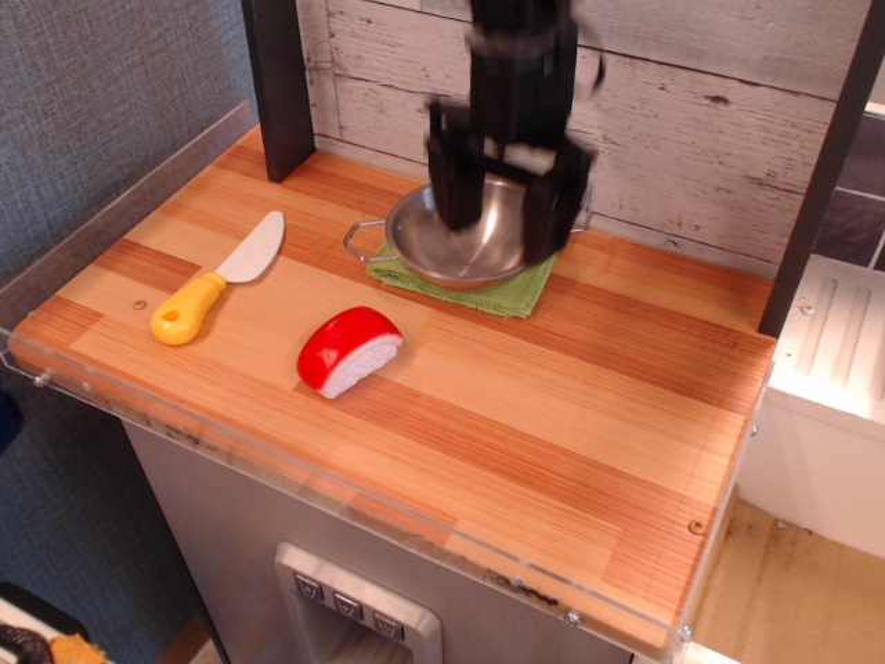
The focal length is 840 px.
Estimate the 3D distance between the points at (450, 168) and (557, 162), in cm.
6.0
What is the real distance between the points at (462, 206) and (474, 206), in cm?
1.1
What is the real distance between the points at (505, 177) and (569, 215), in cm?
3.7
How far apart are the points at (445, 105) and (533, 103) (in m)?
0.05
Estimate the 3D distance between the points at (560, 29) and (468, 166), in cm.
8.7
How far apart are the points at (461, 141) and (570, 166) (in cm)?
6.6
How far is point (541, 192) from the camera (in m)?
0.39
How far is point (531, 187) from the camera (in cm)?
39.2
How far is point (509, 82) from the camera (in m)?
0.38
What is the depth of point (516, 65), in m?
0.37
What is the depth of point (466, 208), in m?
0.45
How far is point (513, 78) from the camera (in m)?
0.37
